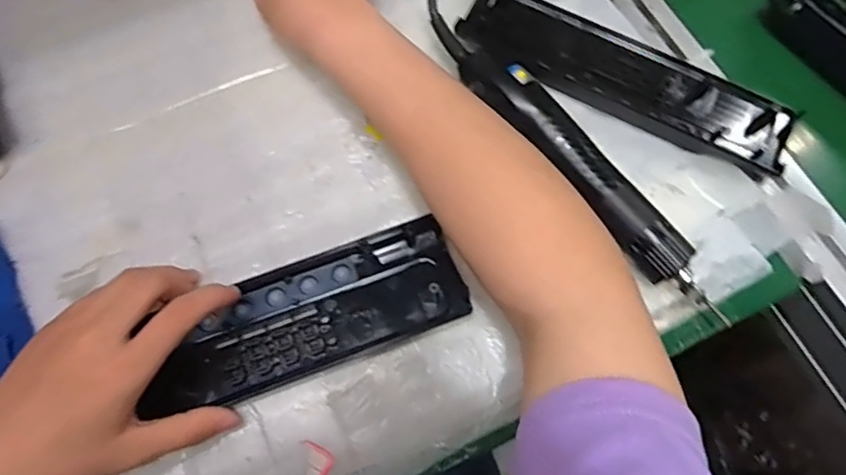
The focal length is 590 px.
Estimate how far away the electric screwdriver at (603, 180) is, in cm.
38.8
